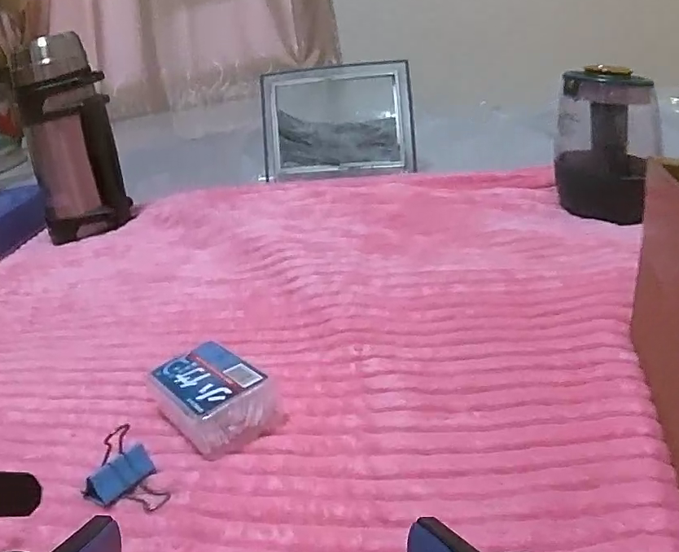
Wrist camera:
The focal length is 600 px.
Tell me the distance between the camera and the point at (580, 151). Answer in inches. Roughly is fine. Reply in plain English.
=> From the lens, the point at (580, 151) is about 24 inches away.
depth from camera for the point at (577, 536)
Answer in inches. Roughly is fine. Reply in plain English.
=> The depth of the point at (577, 536) is 10 inches.
depth check: the point at (154, 188) vs the point at (291, 253), which is farther
Reply in plain English.
=> Given the point at (154, 188) and the point at (291, 253), the farther one from the lens is the point at (154, 188).
Measure how far the point at (291, 253) and the point at (227, 18) are from each other. Answer in inches. Roughly is fine. Reply in plain English.
=> The estimated distance from the point at (227, 18) to the point at (291, 253) is 70 inches.
Find the depth of the point at (628, 377). Answer in inches. Roughly is fine. Reply in plain English.
=> The scene depth at the point at (628, 377) is 14 inches.
Say the depth of the point at (227, 18). Answer in inches. Roughly is fine. Reply in plain English.
=> The estimated depth of the point at (227, 18) from the camera is 80 inches.
Give the 3D distance separating the point at (577, 536) and the point at (429, 282). Answer in inches. Roughly is fine. Reply in plain English.
=> The segment joining the point at (577, 536) and the point at (429, 282) has a length of 11 inches.
